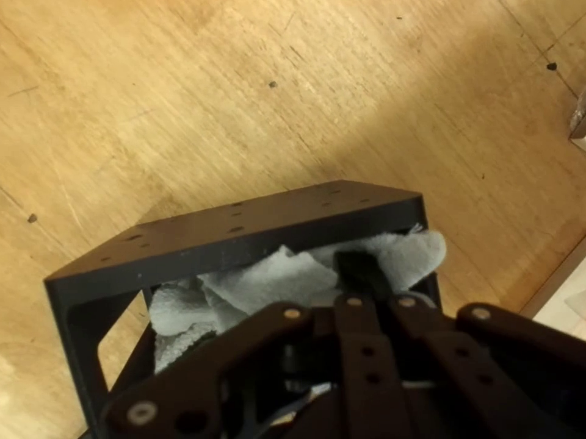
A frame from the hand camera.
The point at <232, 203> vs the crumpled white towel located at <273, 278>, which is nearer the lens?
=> The crumpled white towel located at <273, 278> is in front.
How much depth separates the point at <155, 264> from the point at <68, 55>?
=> Around 4.2 inches, I think.
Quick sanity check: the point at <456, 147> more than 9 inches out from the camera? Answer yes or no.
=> yes
